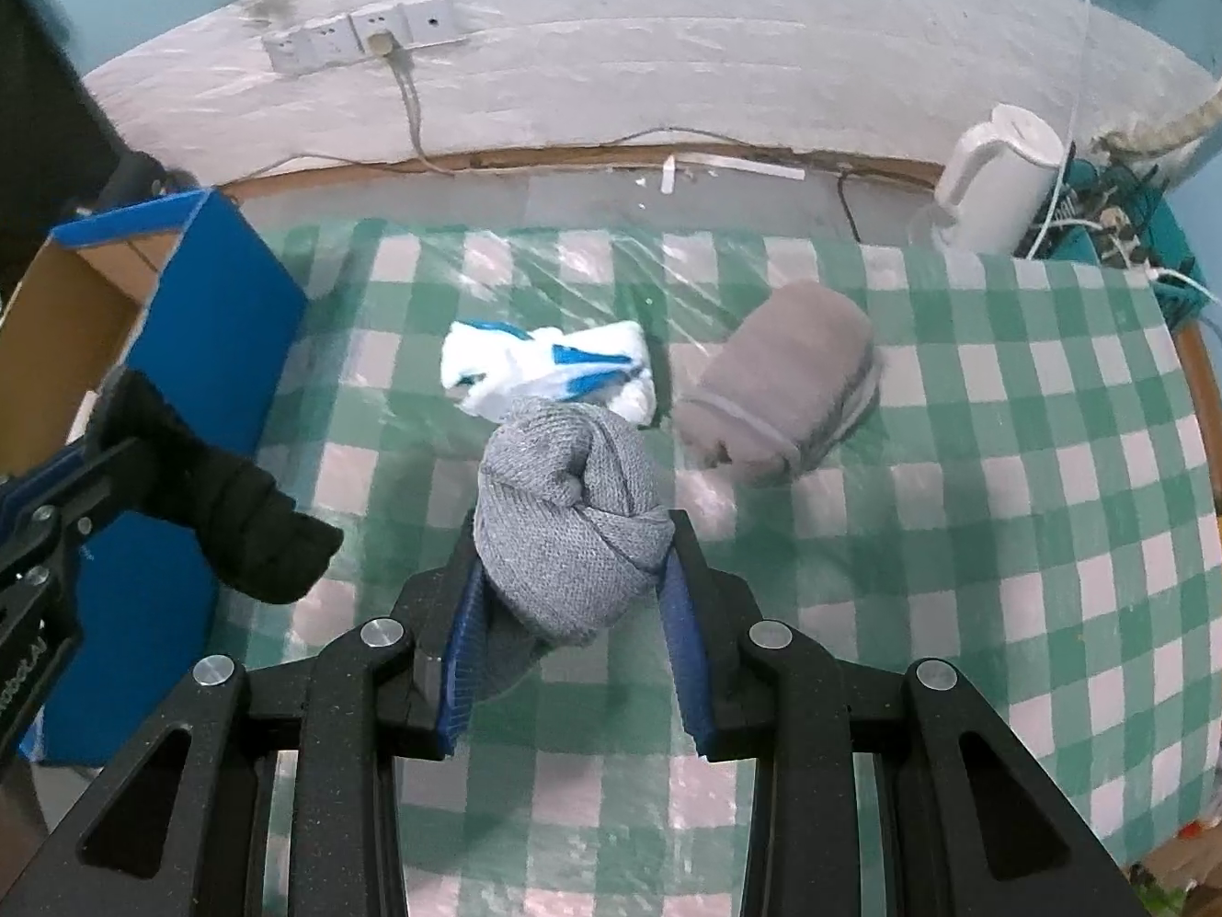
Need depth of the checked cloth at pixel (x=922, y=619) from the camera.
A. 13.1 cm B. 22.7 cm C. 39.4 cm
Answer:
B. 22.7 cm
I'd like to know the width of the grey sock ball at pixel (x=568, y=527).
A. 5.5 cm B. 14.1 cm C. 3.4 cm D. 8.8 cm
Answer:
C. 3.4 cm
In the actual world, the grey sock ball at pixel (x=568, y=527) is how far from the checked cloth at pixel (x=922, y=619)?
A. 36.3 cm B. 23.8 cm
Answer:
B. 23.8 cm
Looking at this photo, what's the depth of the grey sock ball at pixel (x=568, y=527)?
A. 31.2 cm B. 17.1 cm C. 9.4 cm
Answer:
C. 9.4 cm
